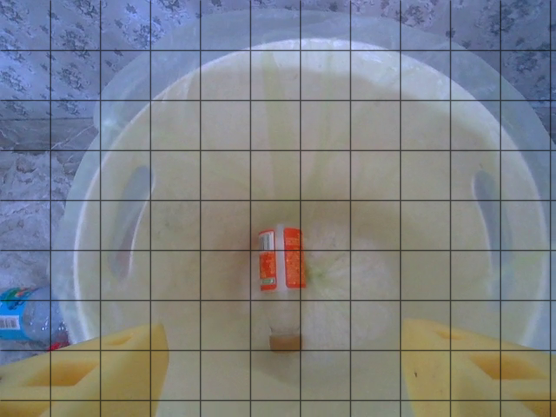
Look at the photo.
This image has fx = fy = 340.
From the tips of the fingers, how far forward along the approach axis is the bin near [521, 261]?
Around 77 mm forward.
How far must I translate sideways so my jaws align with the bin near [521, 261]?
126 mm right, roughly.
